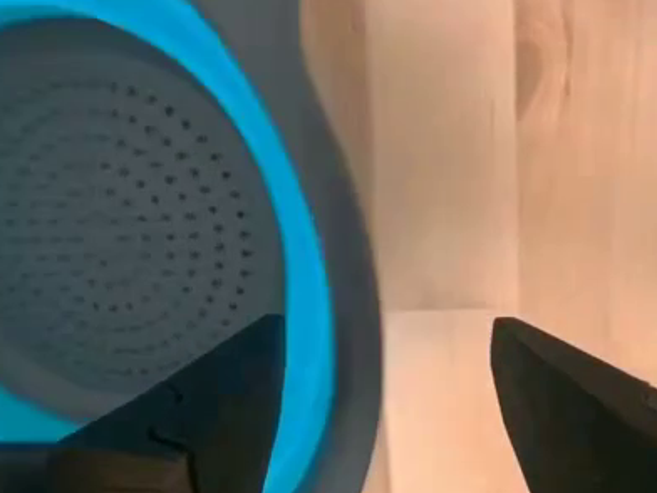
[INFO] estimated depth of point <423, 193>: 16.3 cm
[INFO] lens-to-point <465, 188> distance: 16.0 cm
[INFO] point <550, 277> depth estimate: 16.3 cm
